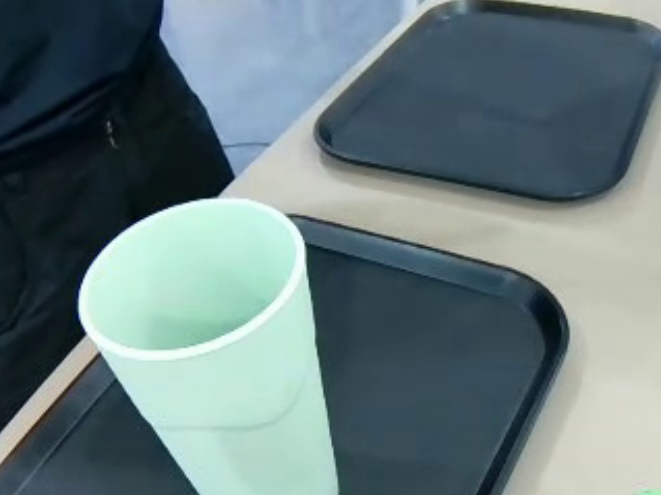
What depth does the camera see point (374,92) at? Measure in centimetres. Point (374,92) sits 69.3 centimeters from the camera.
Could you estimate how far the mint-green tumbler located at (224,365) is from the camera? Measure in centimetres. Looking through the camera, the mint-green tumbler located at (224,365) is about 25.3 centimeters away.
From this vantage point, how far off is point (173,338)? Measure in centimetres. In this image, the depth of point (173,338) is roughly 31.7 centimeters.
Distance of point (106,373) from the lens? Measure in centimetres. From the lens, point (106,373) is about 46.2 centimeters away.
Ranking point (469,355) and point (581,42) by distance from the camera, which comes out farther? Of point (469,355) and point (581,42), the one farther from the camera is point (581,42).
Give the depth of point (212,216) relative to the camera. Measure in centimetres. From where the picture was taken, point (212,216) is about 30.6 centimeters away.
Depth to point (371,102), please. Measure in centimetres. The distance from the camera to point (371,102) is 68.1 centimeters.
